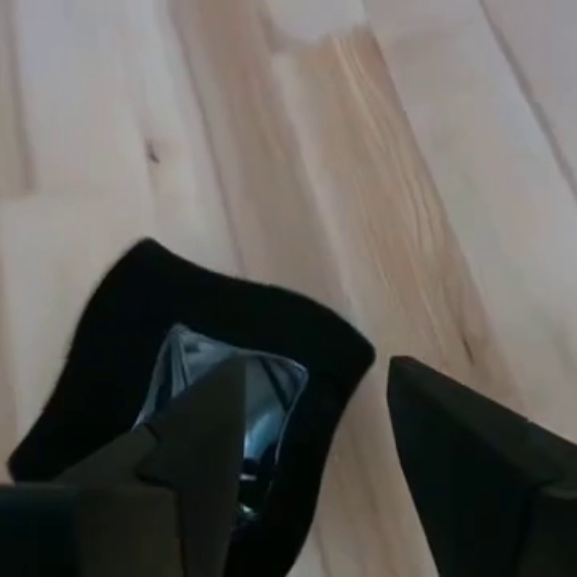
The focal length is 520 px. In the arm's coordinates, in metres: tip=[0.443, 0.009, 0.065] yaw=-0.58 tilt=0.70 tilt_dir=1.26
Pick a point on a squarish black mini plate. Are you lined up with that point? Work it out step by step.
Squarish black mini plate: pixel (117, 377)
Where the gripper would land, going straight down: (339, 404)
Error right in the image ≈ -0.075 m
Error up in the image ≈ 0.012 m
Image right, in the arm's axes = (cos(yaw), sin(yaw)) = (cos(-0.58), sin(-0.58)) = (0.836, -0.548)
Image up, in the arm's axes = (-sin(yaw), cos(yaw)) = (0.548, 0.836)
Move = error right · image right + error up · image up = -0.075 · (0.836, -0.548) + 0.012 · (0.548, 0.836) = (-0.056, 0.051) m
Goal = tip + move = (0.443, 0.009) + (-0.056, 0.051) = (0.387, 0.060) m
Distance to move = √((-0.056)² + 0.051²) = 0.076 m
Lined up (within 0.02 m)? 0.076 ≥ 0.02, so no
